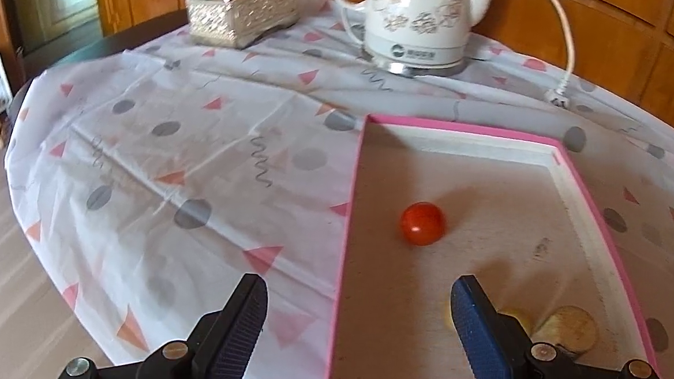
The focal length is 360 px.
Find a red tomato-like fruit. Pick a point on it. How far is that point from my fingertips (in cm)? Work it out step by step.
Where the fingertips would meet: at (356, 277), depth ≈ 13.1 cm
Red tomato-like fruit: at (422, 223), depth ≈ 22.0 cm
Ahead = object depth - fingertip depth = 22.0 - 13.1 = 8.9 cm
Right of the fingertips ≈ 4.1 cm
Down from the fingertips ≈ -1.1 cm
Straight-line distance = √(ahead² + right² + down²) = √(8.9² + 4.1² + (-1.1)²) = 9.9 cm
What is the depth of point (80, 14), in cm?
256.9
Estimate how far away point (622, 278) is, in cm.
18.3
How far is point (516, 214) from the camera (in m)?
0.260
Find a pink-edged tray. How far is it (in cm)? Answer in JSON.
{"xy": [602, 240], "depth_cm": 21.3}
